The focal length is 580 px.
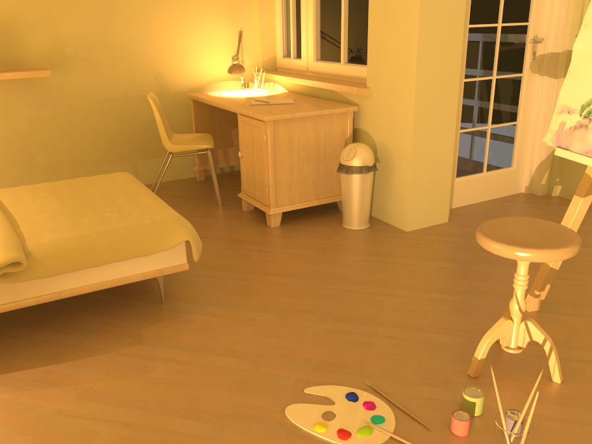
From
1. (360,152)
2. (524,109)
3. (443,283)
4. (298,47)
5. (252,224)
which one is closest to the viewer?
(443,283)

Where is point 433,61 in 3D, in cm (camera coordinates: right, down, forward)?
(79, -92, 333)

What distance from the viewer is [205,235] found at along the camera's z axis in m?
3.61

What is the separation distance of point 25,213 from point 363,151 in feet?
6.28

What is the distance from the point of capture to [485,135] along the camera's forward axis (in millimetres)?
4013

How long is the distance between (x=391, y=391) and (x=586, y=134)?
4.18 feet

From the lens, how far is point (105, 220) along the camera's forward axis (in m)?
2.63

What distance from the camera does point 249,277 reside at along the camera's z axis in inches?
119

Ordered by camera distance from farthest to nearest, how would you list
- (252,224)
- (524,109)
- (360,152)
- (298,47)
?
(298,47)
(524,109)
(252,224)
(360,152)

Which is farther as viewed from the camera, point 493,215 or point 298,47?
point 298,47

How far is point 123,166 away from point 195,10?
53.7 inches

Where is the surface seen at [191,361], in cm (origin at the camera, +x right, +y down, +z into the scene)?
(-42, 56, 228)

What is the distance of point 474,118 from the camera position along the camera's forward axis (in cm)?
391

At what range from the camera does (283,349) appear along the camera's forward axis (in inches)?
92.8

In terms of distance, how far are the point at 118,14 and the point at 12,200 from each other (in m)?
1.97

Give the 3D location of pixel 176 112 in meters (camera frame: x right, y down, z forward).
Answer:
(-0.98, -0.89, 4.71)

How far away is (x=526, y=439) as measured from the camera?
1.65 meters

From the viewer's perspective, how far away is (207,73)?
4744mm

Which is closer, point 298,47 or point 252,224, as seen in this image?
point 252,224

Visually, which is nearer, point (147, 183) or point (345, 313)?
point (345, 313)

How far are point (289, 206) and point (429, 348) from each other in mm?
1632

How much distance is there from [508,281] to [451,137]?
105 centimetres

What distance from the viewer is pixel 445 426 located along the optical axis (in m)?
1.90
